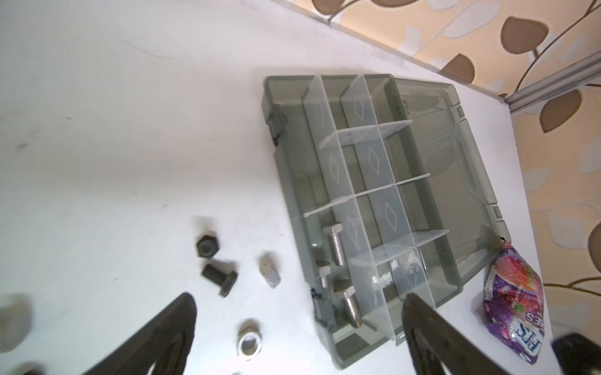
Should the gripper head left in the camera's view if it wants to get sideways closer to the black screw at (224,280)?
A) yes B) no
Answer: A
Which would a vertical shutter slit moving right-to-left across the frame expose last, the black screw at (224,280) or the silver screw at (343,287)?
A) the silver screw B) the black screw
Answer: B
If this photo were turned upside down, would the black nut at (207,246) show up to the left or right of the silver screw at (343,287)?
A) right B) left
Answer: A
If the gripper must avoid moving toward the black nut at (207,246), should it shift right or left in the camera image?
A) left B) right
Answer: B
